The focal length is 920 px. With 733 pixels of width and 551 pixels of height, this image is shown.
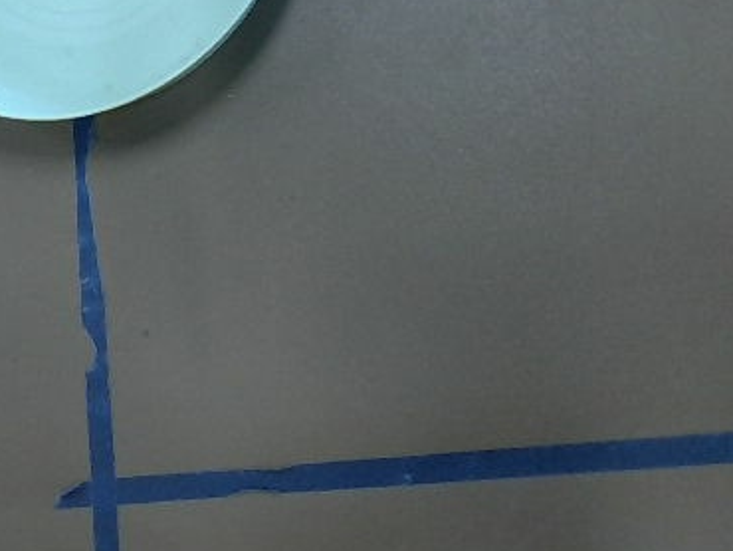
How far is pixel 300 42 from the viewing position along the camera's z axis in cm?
34.2

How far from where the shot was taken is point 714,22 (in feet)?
1.06

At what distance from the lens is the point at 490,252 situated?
12.72 inches

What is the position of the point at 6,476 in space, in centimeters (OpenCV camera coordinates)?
(-13.7, 7.7, 33.8)

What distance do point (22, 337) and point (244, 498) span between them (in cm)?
10.7

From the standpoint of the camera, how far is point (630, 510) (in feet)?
1.01

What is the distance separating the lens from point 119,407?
33.5 cm

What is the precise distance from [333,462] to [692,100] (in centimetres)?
17.3

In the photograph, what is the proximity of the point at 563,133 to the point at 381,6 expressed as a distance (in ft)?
0.27

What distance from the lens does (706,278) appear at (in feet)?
1.02

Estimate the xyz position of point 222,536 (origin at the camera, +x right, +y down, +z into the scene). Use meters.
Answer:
(-0.052, 0.094, 0.324)

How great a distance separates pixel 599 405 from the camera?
0.31m

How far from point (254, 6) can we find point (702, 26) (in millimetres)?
158

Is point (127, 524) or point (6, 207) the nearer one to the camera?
point (127, 524)

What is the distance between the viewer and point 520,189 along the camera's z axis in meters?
0.32

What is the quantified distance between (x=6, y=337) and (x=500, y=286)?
0.19 metres

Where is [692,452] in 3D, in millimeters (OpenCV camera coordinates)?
(105, 57, 307)

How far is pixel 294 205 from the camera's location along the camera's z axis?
33.5 centimetres

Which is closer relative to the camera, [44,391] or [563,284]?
[563,284]

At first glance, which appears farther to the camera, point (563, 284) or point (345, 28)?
point (345, 28)

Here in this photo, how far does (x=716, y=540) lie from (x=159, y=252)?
21.4cm
